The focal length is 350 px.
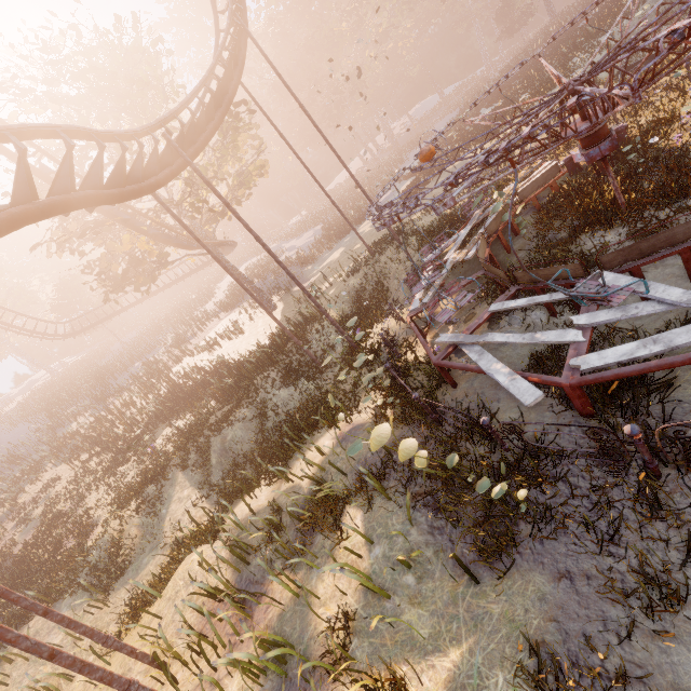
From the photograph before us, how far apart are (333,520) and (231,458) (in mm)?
7707

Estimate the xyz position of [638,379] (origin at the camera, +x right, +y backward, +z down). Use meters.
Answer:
(4.45, -5.24, 0.52)

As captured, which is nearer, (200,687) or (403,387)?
(200,687)

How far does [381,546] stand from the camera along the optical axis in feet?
21.6

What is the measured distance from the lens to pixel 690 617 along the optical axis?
3482 mm

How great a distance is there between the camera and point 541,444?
5.71 metres

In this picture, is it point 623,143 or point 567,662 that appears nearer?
point 567,662

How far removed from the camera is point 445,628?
4.92 meters

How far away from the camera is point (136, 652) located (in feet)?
23.9

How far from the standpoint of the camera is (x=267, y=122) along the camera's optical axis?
5844cm

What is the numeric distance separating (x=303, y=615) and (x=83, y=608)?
9550 mm

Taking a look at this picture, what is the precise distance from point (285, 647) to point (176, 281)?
4233cm

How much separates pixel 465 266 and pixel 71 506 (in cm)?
2277

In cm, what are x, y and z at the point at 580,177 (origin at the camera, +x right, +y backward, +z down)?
(759, -1117, -543)

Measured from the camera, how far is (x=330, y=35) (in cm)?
5150

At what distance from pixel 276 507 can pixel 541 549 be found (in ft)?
21.1

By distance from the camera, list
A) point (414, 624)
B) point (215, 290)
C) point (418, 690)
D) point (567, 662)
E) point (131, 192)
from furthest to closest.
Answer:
1. point (215, 290)
2. point (131, 192)
3. point (414, 624)
4. point (418, 690)
5. point (567, 662)

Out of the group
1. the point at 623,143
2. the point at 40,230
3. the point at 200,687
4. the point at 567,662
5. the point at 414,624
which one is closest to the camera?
the point at 567,662

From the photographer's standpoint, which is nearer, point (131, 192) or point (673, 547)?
point (673, 547)

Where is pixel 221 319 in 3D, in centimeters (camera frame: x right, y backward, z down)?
(-1189, -3322, -254)

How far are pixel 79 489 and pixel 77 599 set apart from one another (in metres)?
8.05

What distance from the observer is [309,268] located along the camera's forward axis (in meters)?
32.5

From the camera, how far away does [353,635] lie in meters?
5.79
